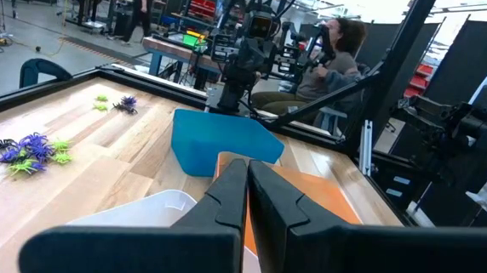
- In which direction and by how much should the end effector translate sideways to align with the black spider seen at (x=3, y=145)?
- 311 mm left
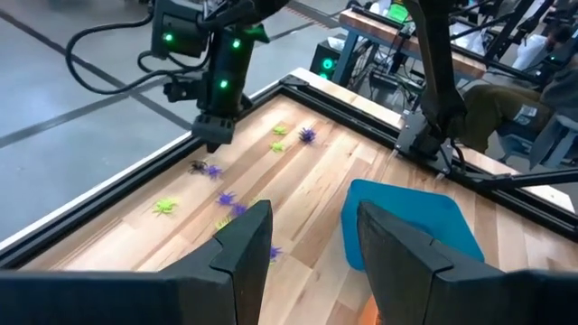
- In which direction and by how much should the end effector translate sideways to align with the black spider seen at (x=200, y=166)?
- 165 mm left
